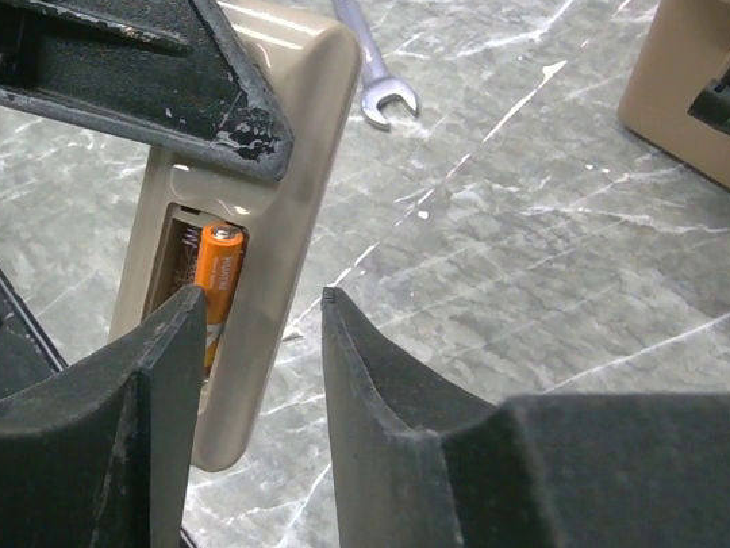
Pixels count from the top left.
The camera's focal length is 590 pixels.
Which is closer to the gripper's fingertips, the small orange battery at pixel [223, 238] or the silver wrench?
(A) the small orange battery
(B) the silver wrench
A

